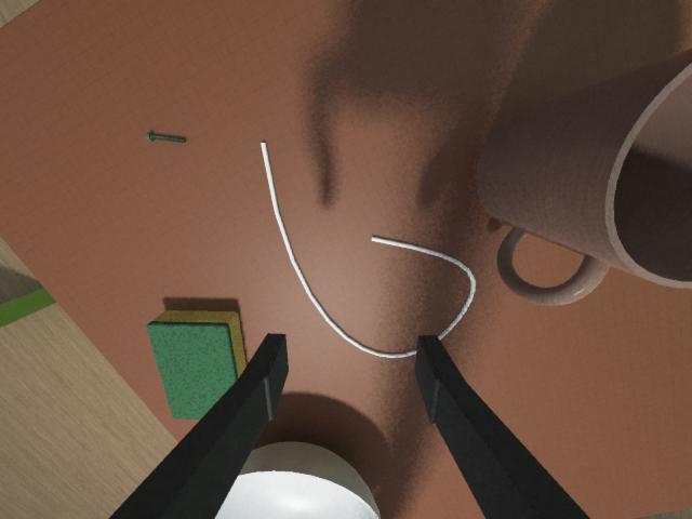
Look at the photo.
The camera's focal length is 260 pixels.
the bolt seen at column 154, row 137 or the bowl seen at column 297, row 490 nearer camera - the bolt
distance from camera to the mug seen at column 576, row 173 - 110 mm
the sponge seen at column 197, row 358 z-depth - 238 mm
